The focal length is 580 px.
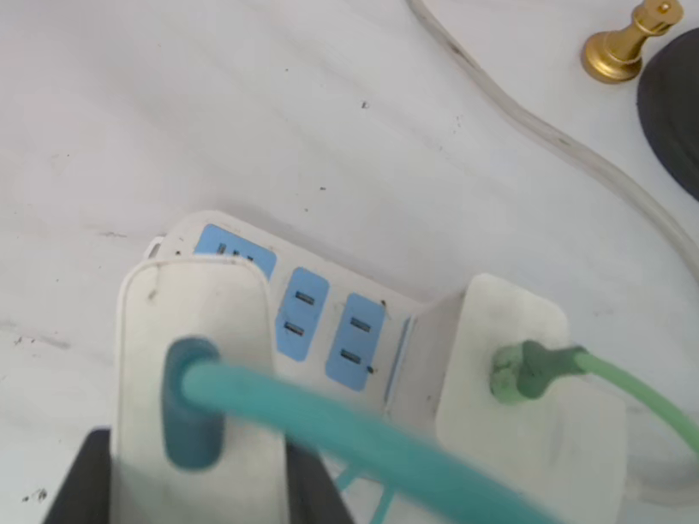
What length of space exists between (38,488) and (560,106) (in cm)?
30.8

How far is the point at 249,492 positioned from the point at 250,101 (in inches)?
9.79

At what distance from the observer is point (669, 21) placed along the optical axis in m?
0.312

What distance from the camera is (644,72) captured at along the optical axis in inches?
13.75

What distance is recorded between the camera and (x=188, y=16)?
30.6cm

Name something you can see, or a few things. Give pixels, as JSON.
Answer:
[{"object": "teal charging cable", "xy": [418, 455]}]

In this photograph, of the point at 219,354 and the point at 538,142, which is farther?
the point at 538,142

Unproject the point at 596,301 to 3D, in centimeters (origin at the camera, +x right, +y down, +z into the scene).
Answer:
(10.6, 1.3, 30.9)

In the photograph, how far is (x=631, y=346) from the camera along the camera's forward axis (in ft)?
1.008

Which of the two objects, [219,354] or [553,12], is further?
[553,12]

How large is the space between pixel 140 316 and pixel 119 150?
0.227 m

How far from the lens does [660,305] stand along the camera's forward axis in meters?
0.316

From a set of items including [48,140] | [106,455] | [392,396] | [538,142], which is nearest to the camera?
[106,455]

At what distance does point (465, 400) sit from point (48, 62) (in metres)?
0.253

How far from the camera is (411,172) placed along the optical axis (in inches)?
12.10

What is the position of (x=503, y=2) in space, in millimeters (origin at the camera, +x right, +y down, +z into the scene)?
(87, -143, 351)

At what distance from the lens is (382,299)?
258mm

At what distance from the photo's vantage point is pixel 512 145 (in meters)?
0.324
